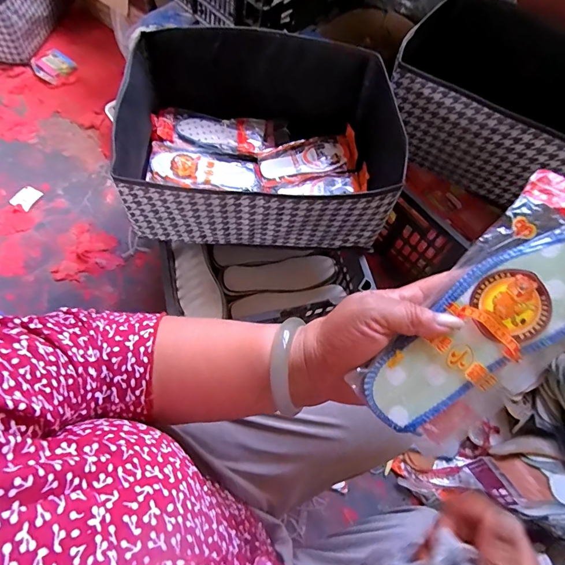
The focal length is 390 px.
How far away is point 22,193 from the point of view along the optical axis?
1.020m

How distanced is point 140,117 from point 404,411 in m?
0.613

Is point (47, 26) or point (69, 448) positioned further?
point (47, 26)

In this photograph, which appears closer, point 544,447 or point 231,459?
point 231,459

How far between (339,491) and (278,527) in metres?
0.417

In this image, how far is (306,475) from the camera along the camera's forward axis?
1.317 ft

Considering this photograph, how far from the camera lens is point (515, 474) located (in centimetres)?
72.0

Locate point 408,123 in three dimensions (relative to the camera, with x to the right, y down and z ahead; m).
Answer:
(0.234, -0.295, 0.720)

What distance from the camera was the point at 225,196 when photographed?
0.510 metres

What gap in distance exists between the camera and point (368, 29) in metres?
1.025

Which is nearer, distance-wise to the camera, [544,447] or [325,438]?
[325,438]

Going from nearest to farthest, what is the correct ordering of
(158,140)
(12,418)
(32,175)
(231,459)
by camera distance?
1. (12,418)
2. (231,459)
3. (158,140)
4. (32,175)

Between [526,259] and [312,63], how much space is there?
1.898 feet

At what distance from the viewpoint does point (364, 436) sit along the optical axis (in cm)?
39.1

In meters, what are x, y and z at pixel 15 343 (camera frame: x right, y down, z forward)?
(-0.165, 0.038, 0.240)

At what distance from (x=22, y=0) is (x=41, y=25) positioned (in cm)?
9.0

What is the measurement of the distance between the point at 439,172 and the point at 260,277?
0.412 m

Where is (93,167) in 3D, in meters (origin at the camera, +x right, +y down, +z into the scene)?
(-0.519, -0.316, 1.069)

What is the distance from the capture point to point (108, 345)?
0.304 metres

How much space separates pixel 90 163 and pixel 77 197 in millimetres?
122

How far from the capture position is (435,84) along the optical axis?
655 millimetres

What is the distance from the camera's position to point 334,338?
0.265 metres

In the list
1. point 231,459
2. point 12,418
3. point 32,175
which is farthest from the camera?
point 32,175
